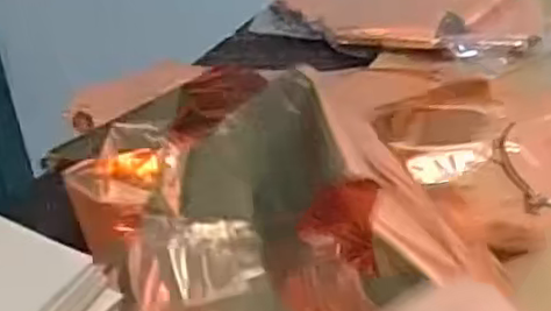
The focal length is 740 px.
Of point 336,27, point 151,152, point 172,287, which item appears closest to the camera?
point 172,287

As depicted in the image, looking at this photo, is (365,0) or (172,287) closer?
(172,287)

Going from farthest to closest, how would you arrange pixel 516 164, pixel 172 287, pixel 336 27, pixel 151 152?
pixel 336 27 → pixel 516 164 → pixel 151 152 → pixel 172 287

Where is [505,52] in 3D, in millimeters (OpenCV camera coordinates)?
(235, -106, 734)

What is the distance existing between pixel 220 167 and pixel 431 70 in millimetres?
297

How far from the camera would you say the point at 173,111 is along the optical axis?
1.837 feet

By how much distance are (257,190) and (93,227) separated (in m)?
0.14

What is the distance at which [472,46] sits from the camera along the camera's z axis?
2.466 ft

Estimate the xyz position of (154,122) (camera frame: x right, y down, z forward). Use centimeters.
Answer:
(-8.7, -2.4, 56.1)

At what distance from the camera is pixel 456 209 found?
1.886ft

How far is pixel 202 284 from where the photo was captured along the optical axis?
490 mm

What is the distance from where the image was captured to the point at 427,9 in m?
0.79

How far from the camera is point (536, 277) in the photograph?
52.5cm

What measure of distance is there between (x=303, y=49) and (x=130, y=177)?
1.000 ft

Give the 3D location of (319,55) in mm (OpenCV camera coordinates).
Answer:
(47, -106, 784)

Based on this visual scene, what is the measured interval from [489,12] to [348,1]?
0.17 meters

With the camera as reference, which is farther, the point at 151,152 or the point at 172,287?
the point at 151,152

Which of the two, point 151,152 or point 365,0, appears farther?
point 365,0

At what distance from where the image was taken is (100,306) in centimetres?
48.3

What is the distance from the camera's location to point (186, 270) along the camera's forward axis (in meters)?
0.49

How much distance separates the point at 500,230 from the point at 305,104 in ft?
0.64

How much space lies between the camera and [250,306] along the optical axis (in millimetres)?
481
